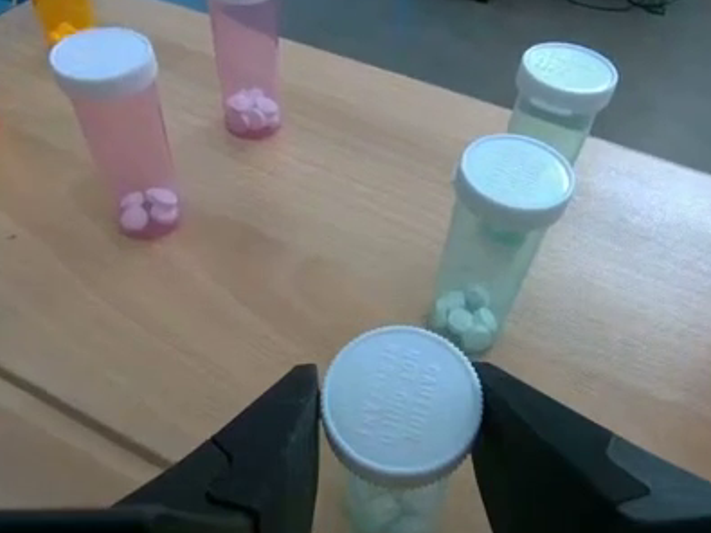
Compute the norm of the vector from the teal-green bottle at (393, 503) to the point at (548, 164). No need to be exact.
84 millimeters

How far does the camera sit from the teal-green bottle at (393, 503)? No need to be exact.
127 millimeters

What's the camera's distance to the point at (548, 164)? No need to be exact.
135 millimeters

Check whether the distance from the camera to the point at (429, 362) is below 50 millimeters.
no

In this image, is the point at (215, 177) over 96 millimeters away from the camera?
yes

